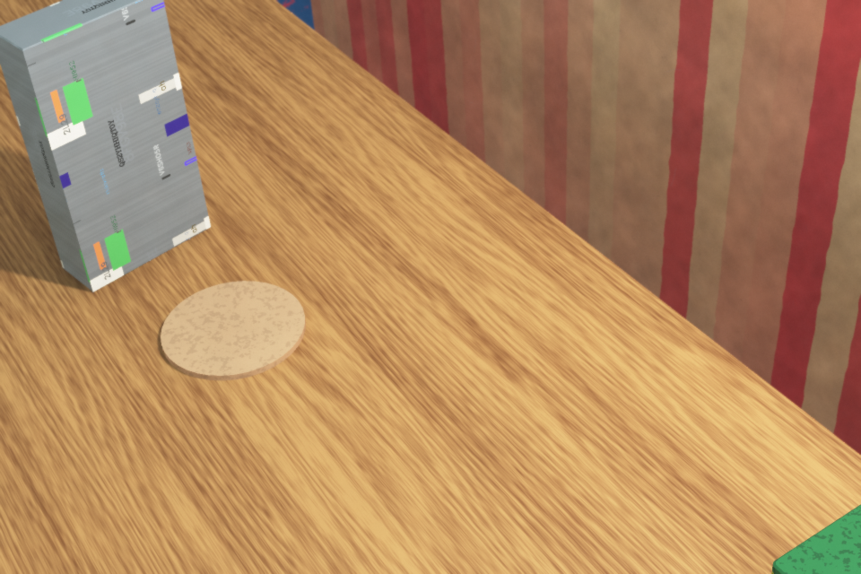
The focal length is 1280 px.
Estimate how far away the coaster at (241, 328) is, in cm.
77.2
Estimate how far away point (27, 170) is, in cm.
94.3
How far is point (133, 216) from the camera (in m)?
0.822
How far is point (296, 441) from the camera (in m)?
0.711
